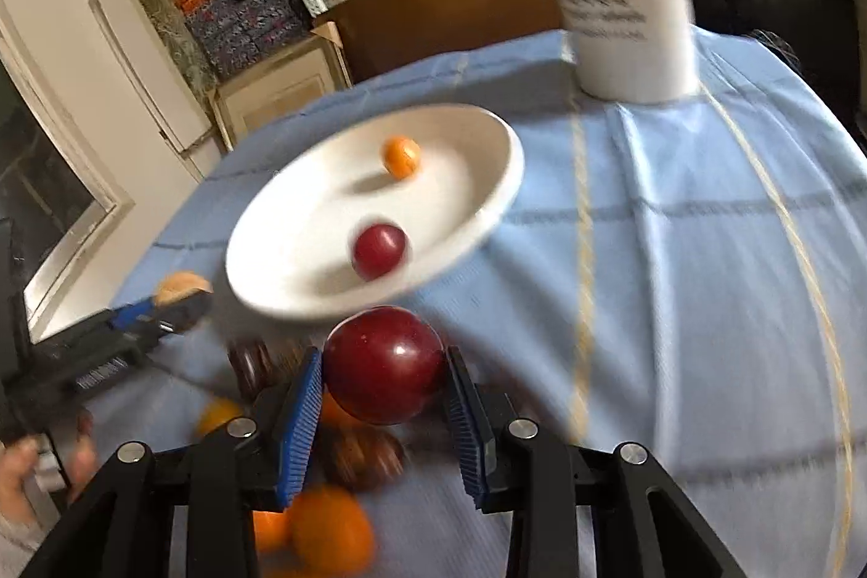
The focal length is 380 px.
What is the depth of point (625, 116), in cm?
26.6
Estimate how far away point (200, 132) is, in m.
1.406
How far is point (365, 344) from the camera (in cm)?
11.5
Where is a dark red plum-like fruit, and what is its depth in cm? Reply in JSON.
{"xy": [385, 370], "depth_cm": 11.1}
